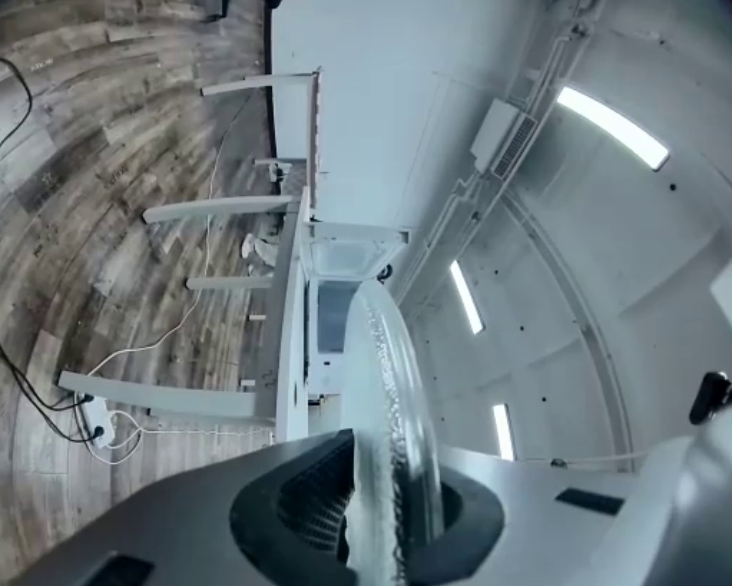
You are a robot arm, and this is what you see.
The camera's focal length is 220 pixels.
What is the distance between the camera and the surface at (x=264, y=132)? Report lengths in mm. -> About 2123 mm.
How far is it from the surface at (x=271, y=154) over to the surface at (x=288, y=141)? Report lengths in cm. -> The distance is about 29.5 cm.
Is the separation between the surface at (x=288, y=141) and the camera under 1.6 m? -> no
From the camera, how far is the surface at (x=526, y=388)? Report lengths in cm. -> Approximately 248.2 cm.
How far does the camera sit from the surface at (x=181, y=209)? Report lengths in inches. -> Somewhere near 27.5 in.
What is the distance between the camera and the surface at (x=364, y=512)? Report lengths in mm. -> 74 mm or so.
